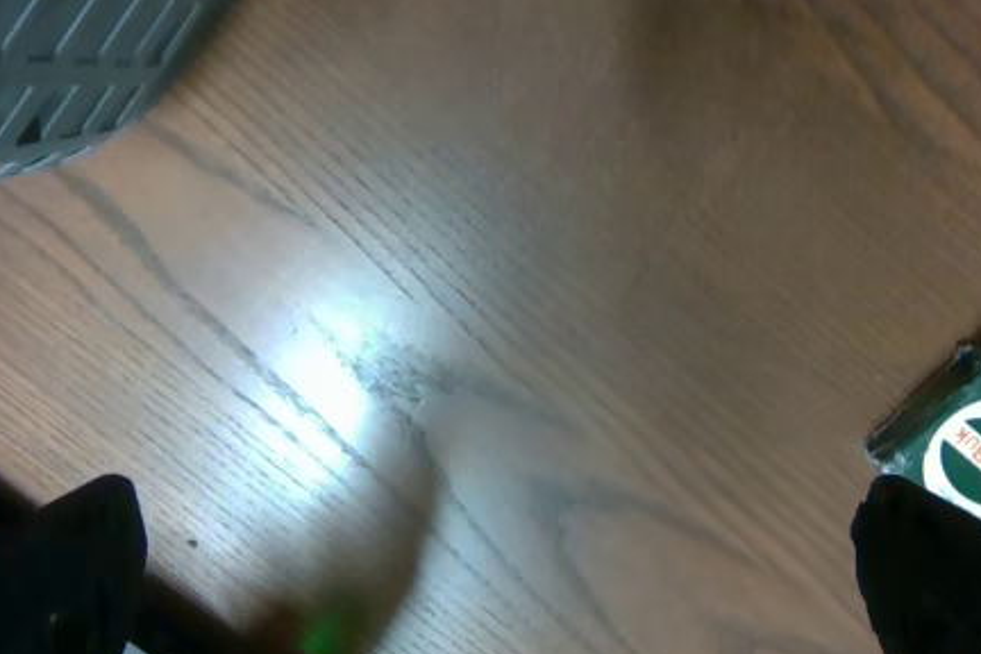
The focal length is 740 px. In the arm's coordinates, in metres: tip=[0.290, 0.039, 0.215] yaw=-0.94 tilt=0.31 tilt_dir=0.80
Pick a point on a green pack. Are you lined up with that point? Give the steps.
Green pack: pixel (977, 439)
Going straight down, the gripper lands at: (516, 261)
Error right in the image ≈ 0.184 m
Error up in the image ≈ -0.064 m
Image right, in the arm's axes = (cos(yaw), sin(yaw)) = (cos(-0.94), sin(-0.94)) = (0.590, -0.808)
Image up, in the arm's axes = (-sin(yaw), cos(yaw)) = (0.808, 0.590)
Move = error right × image right + error up × image up = 0.184 × (0.590, -0.808) + (-0.064) × (0.808, 0.590) = (0.057, -0.186) m
Goal = tip + move = (0.290, 0.039) + (0.057, -0.186) = (0.347, -0.147) m
Length of the move = √(0.057² + (-0.186)²) = 0.195 m
Lined up (within 0.02 m)? 0.195 ≥ 0.02, so no
